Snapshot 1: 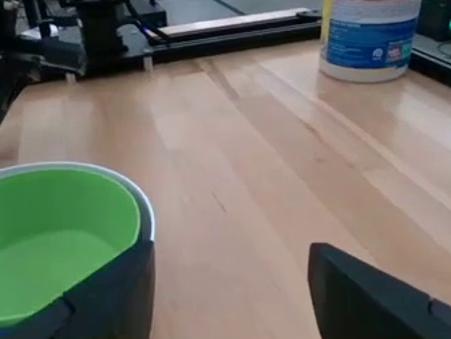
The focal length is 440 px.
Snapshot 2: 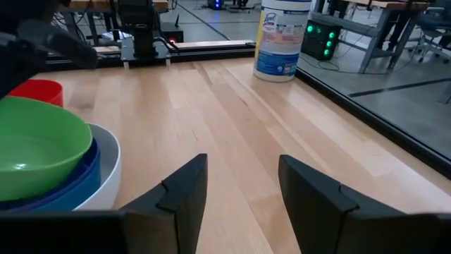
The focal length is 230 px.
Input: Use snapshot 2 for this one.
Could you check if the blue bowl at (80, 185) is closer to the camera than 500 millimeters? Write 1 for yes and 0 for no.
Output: 1
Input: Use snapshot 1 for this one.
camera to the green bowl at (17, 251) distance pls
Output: around 276 millimeters
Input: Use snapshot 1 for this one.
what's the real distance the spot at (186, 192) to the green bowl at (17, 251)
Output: around 137 millimeters
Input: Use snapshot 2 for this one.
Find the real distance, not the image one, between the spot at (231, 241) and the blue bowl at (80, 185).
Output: around 154 millimeters
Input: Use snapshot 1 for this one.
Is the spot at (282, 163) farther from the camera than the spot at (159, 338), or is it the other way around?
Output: the spot at (282, 163)
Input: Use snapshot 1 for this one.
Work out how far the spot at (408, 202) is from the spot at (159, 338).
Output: around 214 millimeters
